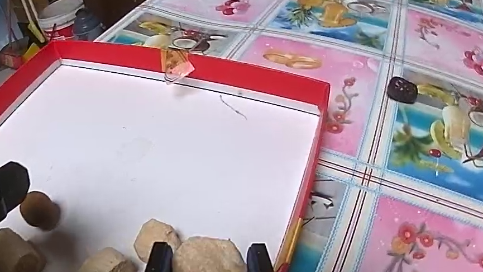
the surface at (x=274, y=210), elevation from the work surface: 0.0 inches
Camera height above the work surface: 6.6 inches
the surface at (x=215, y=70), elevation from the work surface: 0.7 inches
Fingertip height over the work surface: 1.8 inches
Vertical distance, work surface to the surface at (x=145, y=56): 0.8 inches
